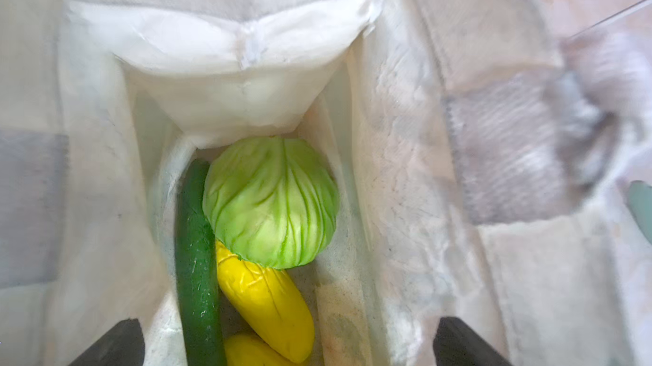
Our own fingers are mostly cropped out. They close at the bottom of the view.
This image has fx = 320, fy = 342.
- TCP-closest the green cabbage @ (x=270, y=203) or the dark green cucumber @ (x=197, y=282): the green cabbage
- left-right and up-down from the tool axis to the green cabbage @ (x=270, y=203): left: 0.007 m / down: 0.027 m
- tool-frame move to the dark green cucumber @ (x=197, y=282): left: 0.064 m / down: 0.097 m / forward: 0.114 m
